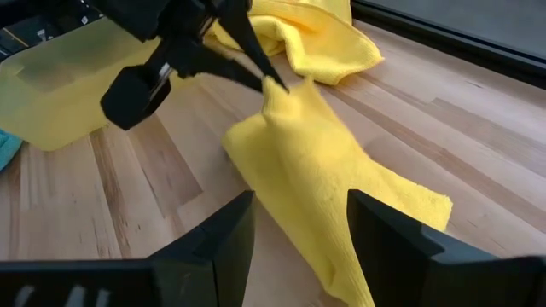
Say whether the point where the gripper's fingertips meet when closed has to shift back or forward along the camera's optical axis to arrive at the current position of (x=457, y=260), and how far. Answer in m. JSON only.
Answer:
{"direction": "back", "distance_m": 0.052}

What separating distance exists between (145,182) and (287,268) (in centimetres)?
17.4

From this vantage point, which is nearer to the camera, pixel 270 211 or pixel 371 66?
pixel 270 211

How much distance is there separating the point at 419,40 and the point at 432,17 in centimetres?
4.1

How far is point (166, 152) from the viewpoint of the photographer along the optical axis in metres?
0.312

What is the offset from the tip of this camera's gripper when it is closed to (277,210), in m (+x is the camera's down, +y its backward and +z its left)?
(0.028, -0.123, 0.011)

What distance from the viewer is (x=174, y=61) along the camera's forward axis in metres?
0.213

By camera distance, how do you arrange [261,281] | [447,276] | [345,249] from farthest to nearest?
[261,281] > [345,249] > [447,276]

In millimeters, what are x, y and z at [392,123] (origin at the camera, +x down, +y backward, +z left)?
(-31, -279, -114)

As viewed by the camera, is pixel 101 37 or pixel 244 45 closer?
pixel 244 45

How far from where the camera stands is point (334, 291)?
0.185 metres

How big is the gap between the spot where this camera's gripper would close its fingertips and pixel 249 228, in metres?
0.027

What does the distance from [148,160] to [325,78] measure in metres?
0.224

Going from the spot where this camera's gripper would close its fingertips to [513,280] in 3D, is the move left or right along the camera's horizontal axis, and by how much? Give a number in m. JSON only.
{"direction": "right", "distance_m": 0.024}

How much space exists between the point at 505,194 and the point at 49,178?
452 millimetres

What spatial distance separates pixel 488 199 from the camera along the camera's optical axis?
0.213 meters

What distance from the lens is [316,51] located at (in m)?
0.374

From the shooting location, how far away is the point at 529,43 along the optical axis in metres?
0.294

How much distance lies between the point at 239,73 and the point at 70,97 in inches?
9.02

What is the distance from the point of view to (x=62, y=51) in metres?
0.428

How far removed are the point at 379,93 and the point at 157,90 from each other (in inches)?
8.95

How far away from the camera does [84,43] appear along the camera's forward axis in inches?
17.30

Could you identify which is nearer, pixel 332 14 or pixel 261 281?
pixel 261 281

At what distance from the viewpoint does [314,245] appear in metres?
0.203

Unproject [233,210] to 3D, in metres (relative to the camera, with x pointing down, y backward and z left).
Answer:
(0.017, -0.085, 0.014)

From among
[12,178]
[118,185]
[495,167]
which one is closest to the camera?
[495,167]

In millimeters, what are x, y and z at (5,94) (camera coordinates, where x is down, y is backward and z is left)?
(-75, -344, 340)
